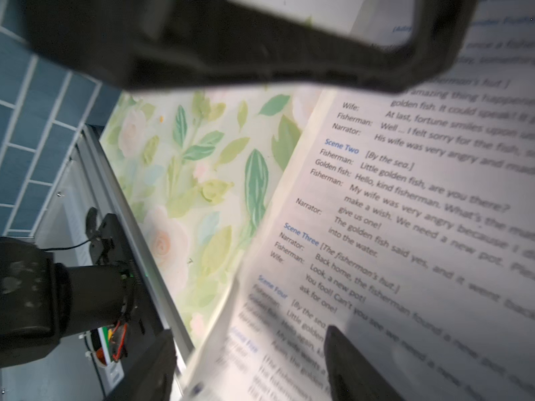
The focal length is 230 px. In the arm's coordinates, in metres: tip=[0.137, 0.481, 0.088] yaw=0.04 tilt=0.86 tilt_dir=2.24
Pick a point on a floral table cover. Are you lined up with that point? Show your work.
Floral table cover: pixel (196, 180)
Where the gripper would land if lowered straight down: (300, 303)
Error right in the image ≈ -0.101 m
Error up in the image ≈ 0.096 m
Image right, in the arm's axes = (cos(yaw), sin(yaw)) = (cos(0.04), sin(0.04)) = (0.999, 0.040)
Image up, in the arm's axes = (-sin(yaw), cos(yaw)) = (-0.040, 0.999)
Move = error right · image right + error up · image up = -0.101 · (0.999, 0.040) + 0.096 · (-0.040, 0.999) = (-0.105, 0.092) m
Target = tip + move = (0.137, 0.481) + (-0.105, 0.092) = (0.032, 0.573) m
Length of the move = √((-0.105)² + 0.092²) = 0.140 m
Lined up (within 0.02 m)? 0.140 ≥ 0.02, so no
